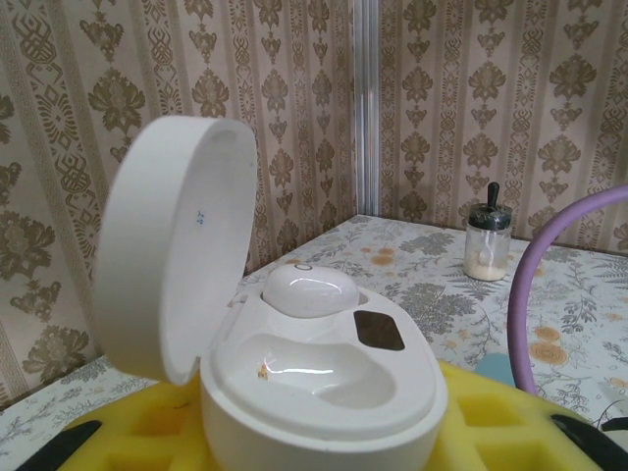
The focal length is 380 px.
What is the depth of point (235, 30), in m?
0.58
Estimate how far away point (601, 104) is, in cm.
64.5
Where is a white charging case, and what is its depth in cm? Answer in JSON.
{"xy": [335, 390], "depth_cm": 5.8}
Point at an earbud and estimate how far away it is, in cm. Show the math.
Location: (306, 291)
Edge pixels: (264, 288), (358, 295)
Apparent span = sqrt((358 - 264)^2 + (295 - 288)^2) = 94 px
True span ≈ 2.0 cm
Depth = focal length * true span / apparent span = 380 * 2.0 / 94 = 8.1 cm
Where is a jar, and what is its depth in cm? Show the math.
Location: (487, 247)
Edge pixels: (484, 279), (491, 207)
Apparent span = sqrt((491 - 484)^2 + (279 - 207)^2) = 72 px
True span ≈ 11.4 cm
Depth = focal length * true span / apparent span = 380 * 11.4 / 72 = 60.2 cm
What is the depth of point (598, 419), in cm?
34.5
